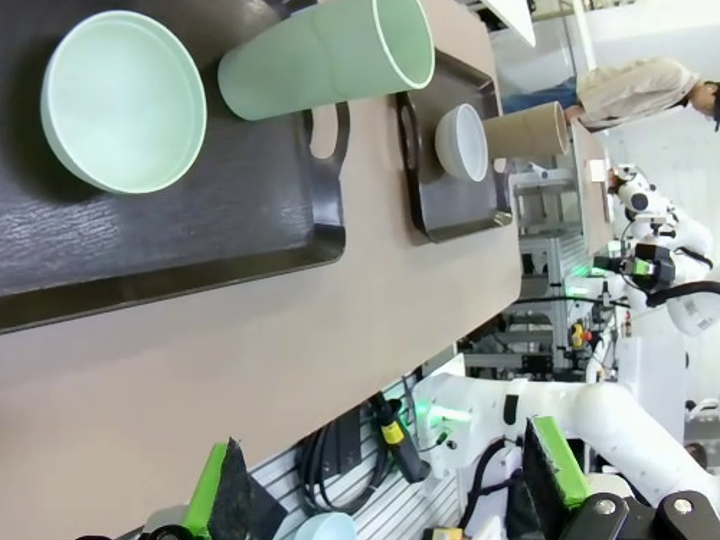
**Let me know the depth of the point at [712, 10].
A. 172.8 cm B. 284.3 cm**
B. 284.3 cm

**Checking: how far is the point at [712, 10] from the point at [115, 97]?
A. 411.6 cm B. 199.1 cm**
A. 411.6 cm

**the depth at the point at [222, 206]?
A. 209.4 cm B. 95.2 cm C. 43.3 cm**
C. 43.3 cm

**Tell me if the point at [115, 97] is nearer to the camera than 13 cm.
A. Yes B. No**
B. No

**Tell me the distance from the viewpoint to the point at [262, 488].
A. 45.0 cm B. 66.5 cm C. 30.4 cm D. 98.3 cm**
B. 66.5 cm

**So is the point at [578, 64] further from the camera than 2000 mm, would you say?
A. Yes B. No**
A. Yes

